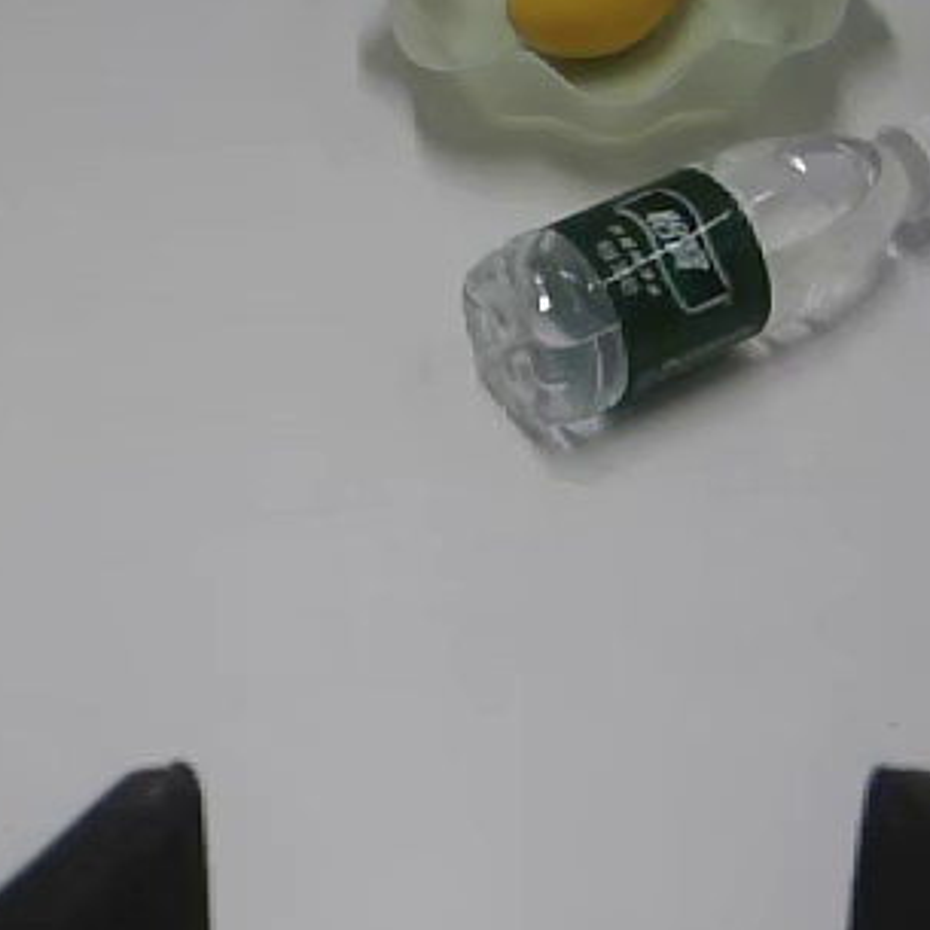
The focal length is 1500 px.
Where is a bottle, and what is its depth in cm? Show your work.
Pixel: (757, 239)
Endpoints: (683, 172), (756, 333)
Span in pixels = sqrt((756 - 683)**2 + (333 - 172)**2) = 177 px
True span ~ 5.4 cm
Depth = focal length * true span / span in pixels = 1500 * 5.4 / 177 = 45.8 cm
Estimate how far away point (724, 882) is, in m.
0.367
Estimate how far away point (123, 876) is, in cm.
9.8
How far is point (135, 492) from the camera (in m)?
0.458
